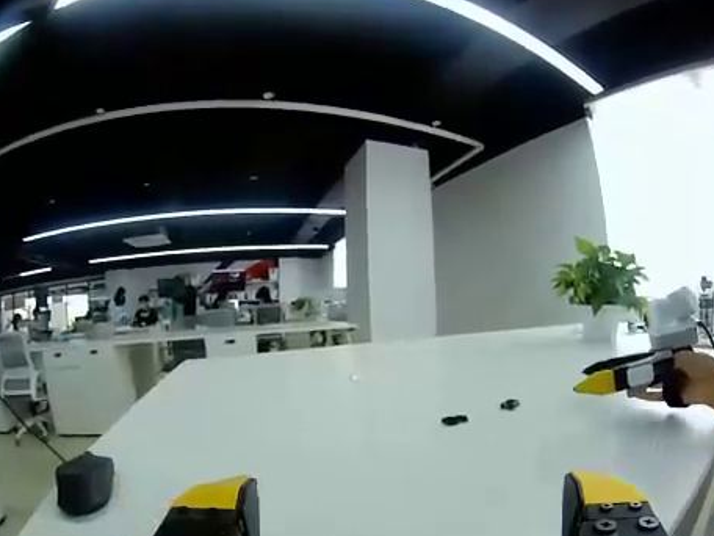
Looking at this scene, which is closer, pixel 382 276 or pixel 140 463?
pixel 140 463

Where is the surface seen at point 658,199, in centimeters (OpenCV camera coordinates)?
(221.8, -66.4, 171.4)

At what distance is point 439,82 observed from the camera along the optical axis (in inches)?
97.58

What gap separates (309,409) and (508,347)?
0.678m

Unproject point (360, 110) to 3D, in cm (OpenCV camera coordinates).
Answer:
(-0.3, -151.5, 293.6)

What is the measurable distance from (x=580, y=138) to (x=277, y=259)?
485.6 centimetres

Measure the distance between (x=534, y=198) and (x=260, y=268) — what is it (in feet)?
13.948

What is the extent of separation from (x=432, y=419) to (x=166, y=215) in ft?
17.800

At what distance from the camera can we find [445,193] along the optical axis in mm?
4307

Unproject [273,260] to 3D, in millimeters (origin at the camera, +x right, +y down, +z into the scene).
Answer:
(-1478, -154, 5765)

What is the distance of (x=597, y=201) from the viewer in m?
2.210

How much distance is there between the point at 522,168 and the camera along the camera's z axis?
119.47 inches

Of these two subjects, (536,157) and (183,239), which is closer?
(536,157)

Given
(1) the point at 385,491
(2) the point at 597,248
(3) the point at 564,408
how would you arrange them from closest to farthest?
(1) the point at 385,491
(3) the point at 564,408
(2) the point at 597,248

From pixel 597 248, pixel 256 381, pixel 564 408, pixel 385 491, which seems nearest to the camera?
pixel 385 491

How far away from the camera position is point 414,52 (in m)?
2.147

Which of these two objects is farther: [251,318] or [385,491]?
[251,318]

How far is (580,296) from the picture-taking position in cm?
95.5

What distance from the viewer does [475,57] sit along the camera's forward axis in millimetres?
2083

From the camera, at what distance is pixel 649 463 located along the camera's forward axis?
0.166 metres

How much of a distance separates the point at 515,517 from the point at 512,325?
329.7 cm

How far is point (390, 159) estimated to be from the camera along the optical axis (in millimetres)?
3575

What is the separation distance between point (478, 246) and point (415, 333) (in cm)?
122.9
